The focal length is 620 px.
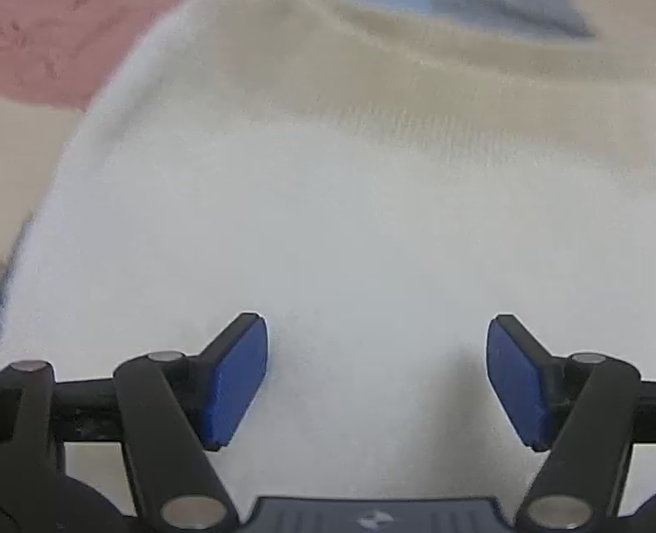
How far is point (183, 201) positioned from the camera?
253 mm

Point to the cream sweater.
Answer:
(381, 195)

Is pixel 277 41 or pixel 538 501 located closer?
pixel 538 501

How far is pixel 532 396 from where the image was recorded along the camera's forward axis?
4.26 inches

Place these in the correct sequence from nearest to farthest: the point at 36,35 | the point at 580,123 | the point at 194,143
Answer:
the point at 194,143, the point at 580,123, the point at 36,35

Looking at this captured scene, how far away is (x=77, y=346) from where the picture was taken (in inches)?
7.24

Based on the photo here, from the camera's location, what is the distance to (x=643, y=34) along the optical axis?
55.7 cm

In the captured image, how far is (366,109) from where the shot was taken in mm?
313

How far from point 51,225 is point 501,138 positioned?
0.756ft

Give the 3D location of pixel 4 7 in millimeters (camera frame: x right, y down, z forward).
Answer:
(-263, -195, 416)

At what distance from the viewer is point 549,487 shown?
0.067m

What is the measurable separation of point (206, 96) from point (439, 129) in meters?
0.121

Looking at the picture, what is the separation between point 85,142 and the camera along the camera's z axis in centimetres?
24.9

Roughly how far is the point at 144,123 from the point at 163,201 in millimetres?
44

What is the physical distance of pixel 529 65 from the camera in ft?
1.054

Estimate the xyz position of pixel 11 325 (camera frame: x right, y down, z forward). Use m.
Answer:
(-0.100, 0.021, 0.178)

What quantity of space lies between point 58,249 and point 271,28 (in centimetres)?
15.5

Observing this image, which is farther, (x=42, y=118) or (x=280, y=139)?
(x=42, y=118)
